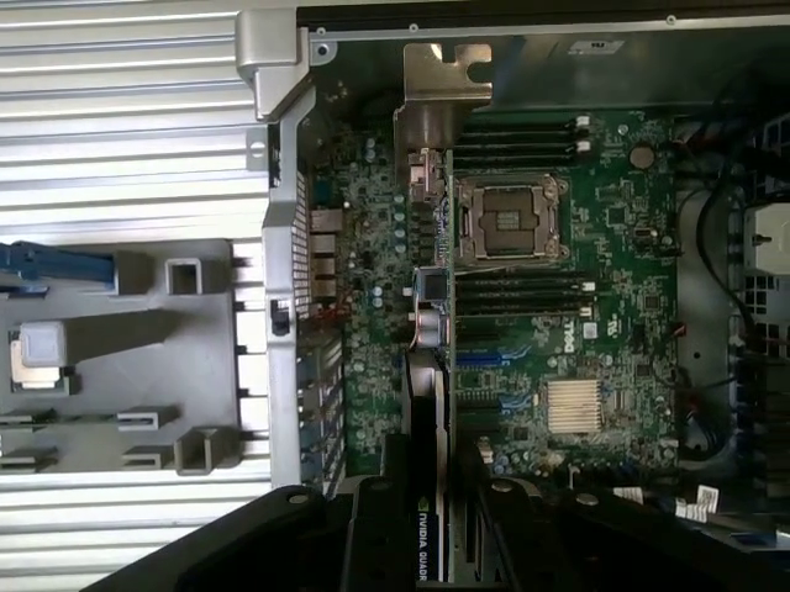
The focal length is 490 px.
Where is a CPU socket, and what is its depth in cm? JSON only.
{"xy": [509, 215], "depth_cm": 40.7}
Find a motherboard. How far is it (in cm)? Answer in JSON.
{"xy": [536, 258], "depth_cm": 40.6}
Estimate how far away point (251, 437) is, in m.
0.443
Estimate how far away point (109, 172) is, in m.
0.437
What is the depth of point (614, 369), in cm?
41.4
